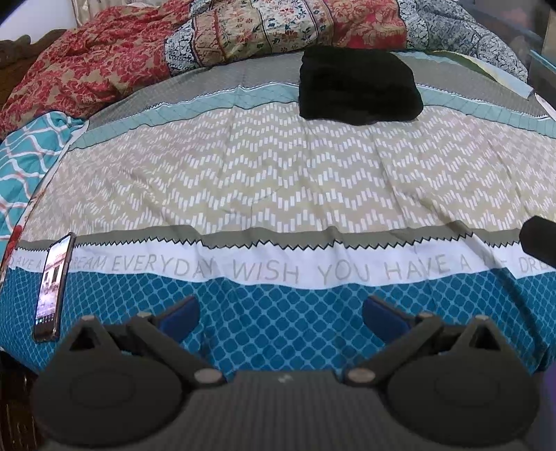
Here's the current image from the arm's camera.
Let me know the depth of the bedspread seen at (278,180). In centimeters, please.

I'd say 28.6 cm.

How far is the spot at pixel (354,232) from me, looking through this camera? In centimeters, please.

Roughly 23.6 cm from the viewpoint.

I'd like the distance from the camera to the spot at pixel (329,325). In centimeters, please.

Roughly 18.9 cm.

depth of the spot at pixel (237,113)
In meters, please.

Around 0.381 m.

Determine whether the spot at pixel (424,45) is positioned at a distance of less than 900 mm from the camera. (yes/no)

Yes

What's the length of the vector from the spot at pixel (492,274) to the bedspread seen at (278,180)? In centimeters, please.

Approximately 24.9 cm.

